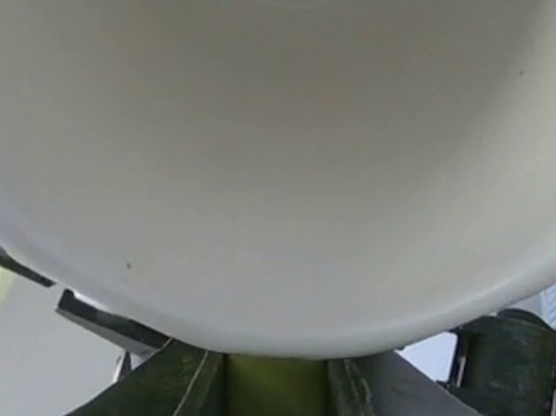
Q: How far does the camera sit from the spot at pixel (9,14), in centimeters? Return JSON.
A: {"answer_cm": 9.4}
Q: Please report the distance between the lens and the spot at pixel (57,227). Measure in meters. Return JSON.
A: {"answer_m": 0.090}
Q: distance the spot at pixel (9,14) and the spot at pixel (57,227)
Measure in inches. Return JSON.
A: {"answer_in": 1.1}
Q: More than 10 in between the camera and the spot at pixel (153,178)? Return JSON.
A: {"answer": false}
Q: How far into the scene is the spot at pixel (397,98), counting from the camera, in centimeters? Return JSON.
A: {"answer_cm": 10.9}
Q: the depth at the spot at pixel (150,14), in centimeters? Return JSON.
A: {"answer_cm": 11.4}
